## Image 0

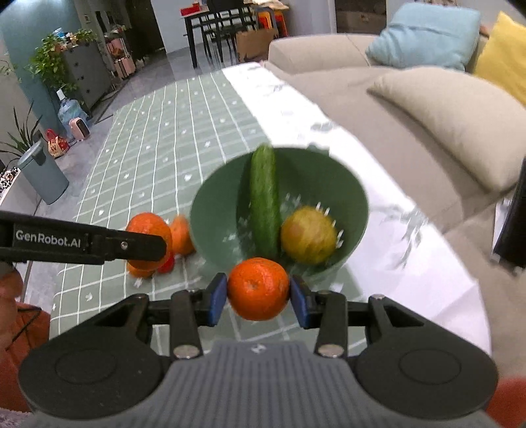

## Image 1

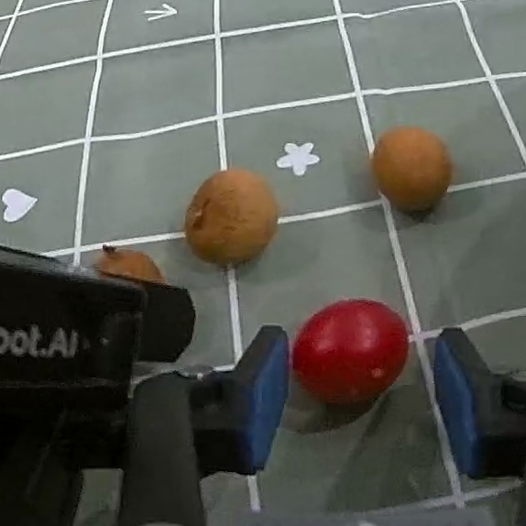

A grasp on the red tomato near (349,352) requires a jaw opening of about 0.03 m.
